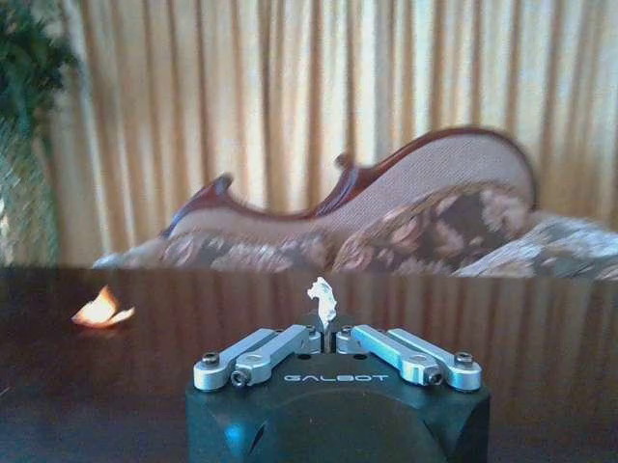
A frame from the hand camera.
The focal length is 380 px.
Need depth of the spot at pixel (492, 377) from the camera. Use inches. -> About 11.6 in from the camera.
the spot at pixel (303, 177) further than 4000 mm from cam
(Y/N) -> N.
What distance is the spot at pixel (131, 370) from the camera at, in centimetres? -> Close to 31.7 cm.
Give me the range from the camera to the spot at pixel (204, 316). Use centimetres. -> Estimated at 41.6 cm.
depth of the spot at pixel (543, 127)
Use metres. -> The camera is 2.009 m from the spot at pixel (543, 127).
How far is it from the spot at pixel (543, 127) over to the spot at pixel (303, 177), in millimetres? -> Best guess: 1327 mm.
